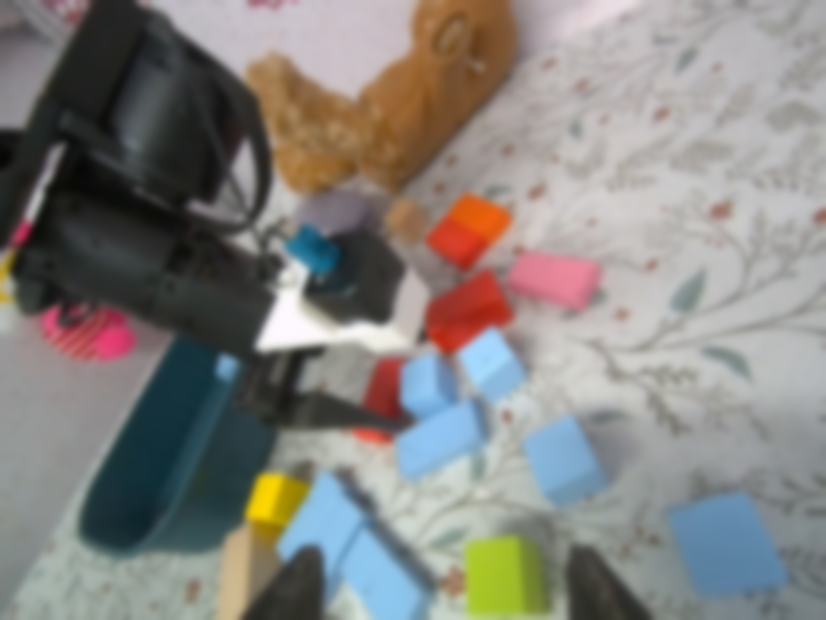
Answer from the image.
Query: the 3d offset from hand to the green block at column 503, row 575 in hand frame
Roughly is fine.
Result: 0.03 meters right, 0.08 meters down and 0.06 meters forward
